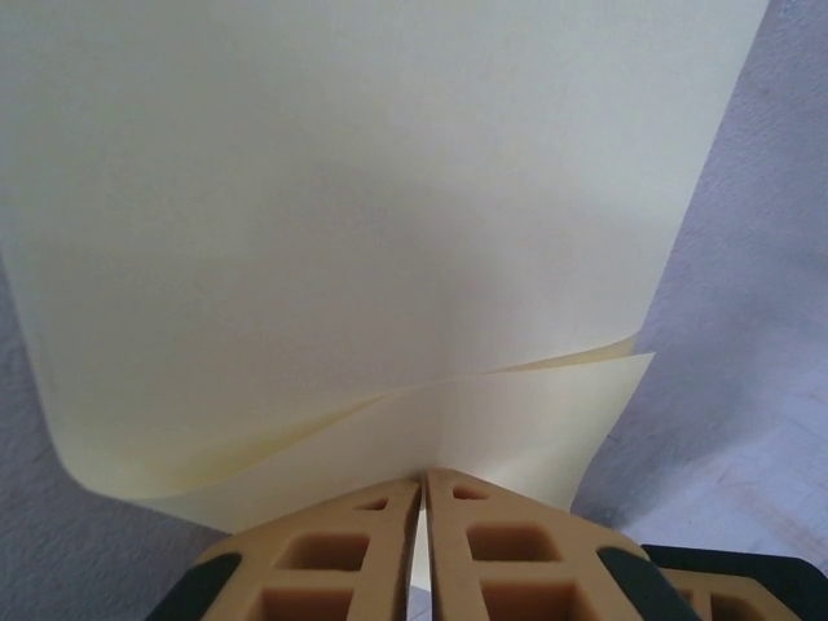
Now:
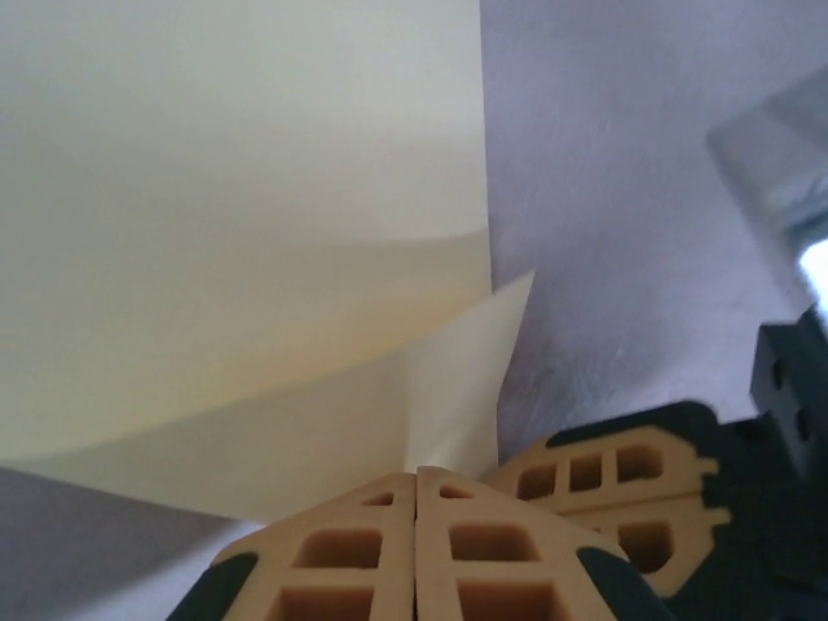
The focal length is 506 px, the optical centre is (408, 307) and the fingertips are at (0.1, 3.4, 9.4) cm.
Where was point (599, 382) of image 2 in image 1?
[684, 450]
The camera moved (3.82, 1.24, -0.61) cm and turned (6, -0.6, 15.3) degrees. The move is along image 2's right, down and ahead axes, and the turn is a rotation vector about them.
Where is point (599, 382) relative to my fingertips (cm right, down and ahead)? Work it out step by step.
Match in image 1: (684, 450)
Lens distortion: small
Corrected for the turn = (684, 450) rotated by (-6, 0.6, -15.3) degrees = (735, 427)
Disparity in x = 735 - 599 = 136 px
Pixels from centre = 735 - 408 = 327 px
Depth = (focal length * move right - pixels from centre * move ahead) / disparity = (506 * 3.82 - 327 * (-0.61)) / 136 = (1932.92 - (-199.47)) / 136 = 2132.39 / 136 = 15.7 cm
Right of the camera = (x - centre x) * depth / focal length = (599 - 408) * 15.7 / 506 = 5.9 cm
Down from the camera = (y - centre y) * depth / focal length = (382 - 307) * 15.7 / 506 = 2.3 cm
Offset = (right, down, depth) - fingertips = (5.9, 2.3, 15.7) - (0.1, 3.4, 9.4) = (5.8, -1.1, 6.3) cm
Between the fingers? no
